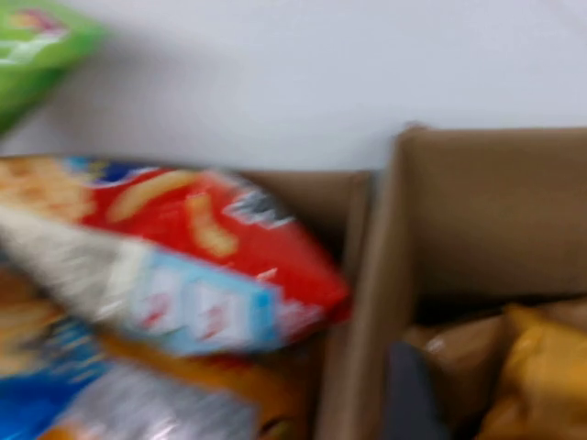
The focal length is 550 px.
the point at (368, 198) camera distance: 31.4 cm
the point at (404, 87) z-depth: 28.1 cm
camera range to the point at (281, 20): 26.2 cm
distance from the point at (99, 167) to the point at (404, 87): 15.9 cm
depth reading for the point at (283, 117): 30.8 cm
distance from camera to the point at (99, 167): 28.2 cm
